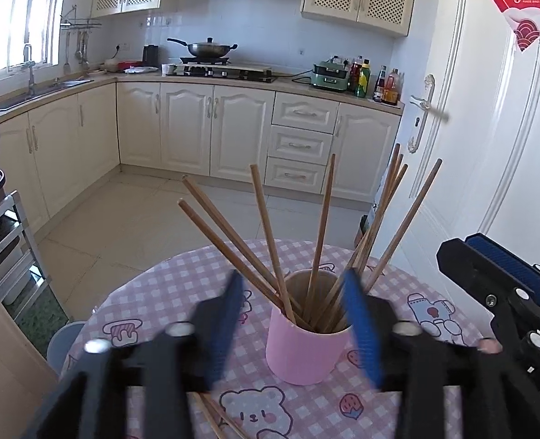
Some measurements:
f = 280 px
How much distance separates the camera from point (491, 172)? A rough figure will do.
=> 44 cm
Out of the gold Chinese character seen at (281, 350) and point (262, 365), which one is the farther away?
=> This image doesn't seem to have a gold Chinese character in it.
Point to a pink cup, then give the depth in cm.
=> (306, 353), 23 cm
